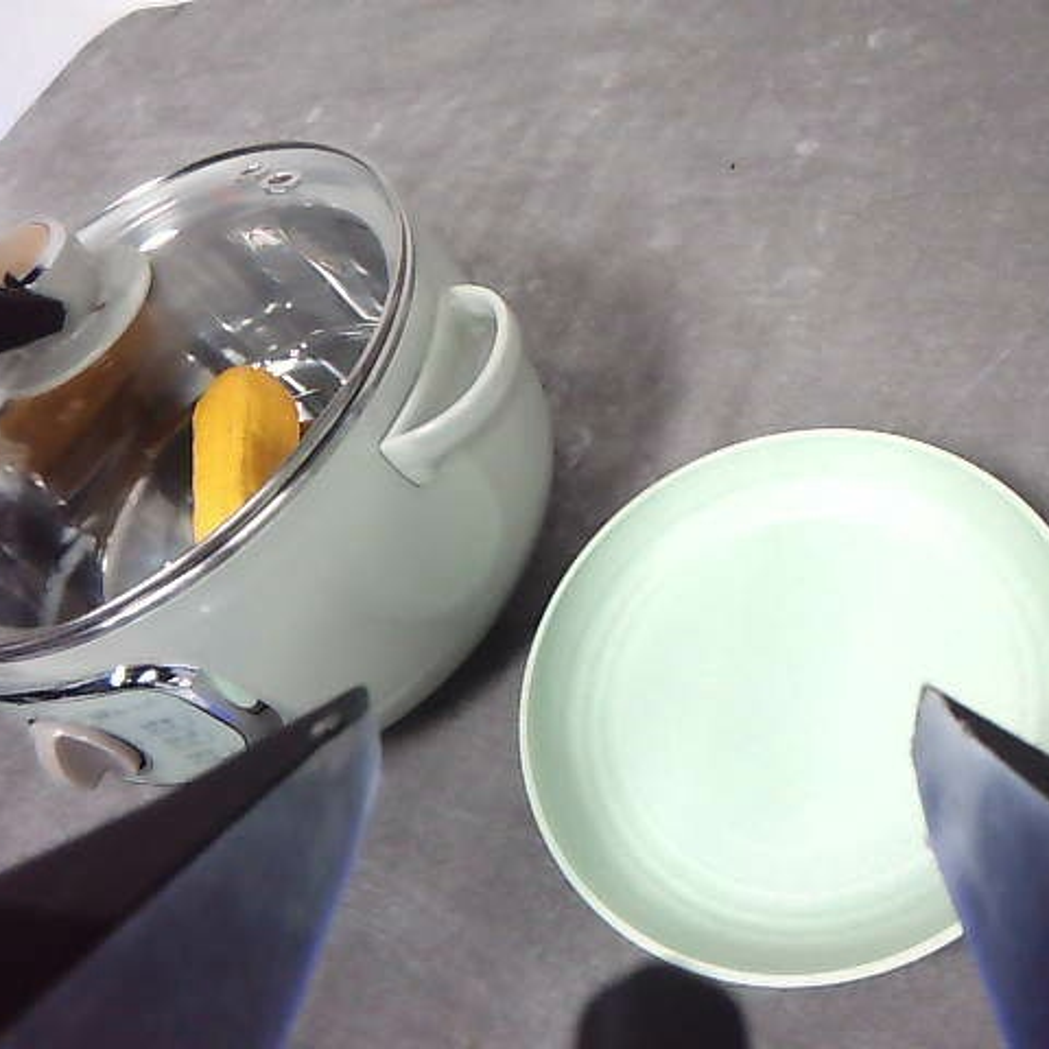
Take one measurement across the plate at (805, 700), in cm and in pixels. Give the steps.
Real size ≈ 19.9 cm
Opposite edges: (623, 937), (980, 470)
Size in the image = sqrt((980 - 623)^2 + (937 - 470)^2) = 588 px
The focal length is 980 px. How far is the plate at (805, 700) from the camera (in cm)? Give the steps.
Distance from the camera = focal length * real size / size in the image = 980 * 19.9 / 588 = 33.2 cm
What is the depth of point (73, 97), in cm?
94.3
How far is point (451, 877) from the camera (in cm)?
37.1
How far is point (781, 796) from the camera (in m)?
0.338
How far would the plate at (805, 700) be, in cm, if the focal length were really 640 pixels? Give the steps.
Distance from the camera = focal length * real size / size in the image = 640 * 19.9 / 588 = 21.7 cm
